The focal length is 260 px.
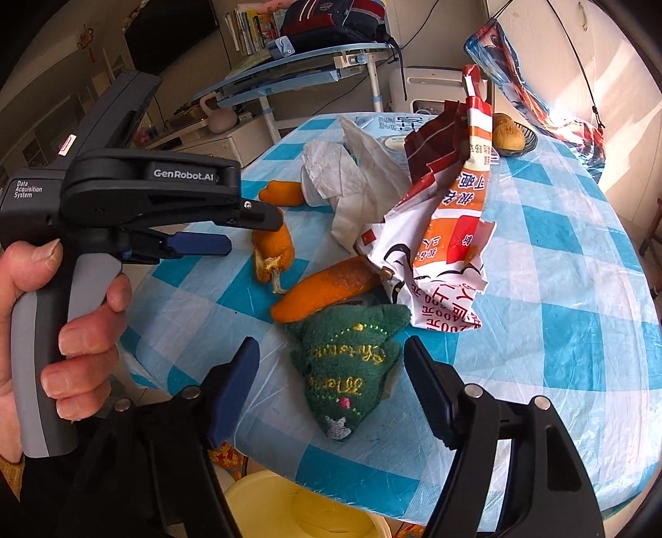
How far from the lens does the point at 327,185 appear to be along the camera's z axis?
183 millimetres

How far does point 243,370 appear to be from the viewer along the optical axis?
0.302 feet

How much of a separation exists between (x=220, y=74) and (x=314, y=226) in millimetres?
1731

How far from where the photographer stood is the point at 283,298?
0.144 m

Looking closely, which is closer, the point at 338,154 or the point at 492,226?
the point at 492,226

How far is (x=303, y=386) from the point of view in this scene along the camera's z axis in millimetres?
125

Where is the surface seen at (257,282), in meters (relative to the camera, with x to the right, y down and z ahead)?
(-0.055, 0.004, 0.183)

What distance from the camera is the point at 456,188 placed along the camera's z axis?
10.4cm

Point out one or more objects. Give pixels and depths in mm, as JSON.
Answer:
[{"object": "green knitted pouch", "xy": [347, 364], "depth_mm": 104}, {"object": "red snack bag", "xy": [446, 215], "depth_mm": 116}]

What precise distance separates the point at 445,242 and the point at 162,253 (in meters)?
0.196

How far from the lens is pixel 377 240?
108mm

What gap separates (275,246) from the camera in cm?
17.2

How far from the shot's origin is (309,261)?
187 millimetres

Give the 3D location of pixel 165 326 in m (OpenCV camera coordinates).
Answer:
(-0.134, 0.039, 0.171)

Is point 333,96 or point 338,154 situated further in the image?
point 333,96

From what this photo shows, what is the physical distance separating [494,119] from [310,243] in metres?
0.331

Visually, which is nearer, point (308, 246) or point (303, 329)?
point (303, 329)

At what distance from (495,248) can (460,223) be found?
0.063 meters
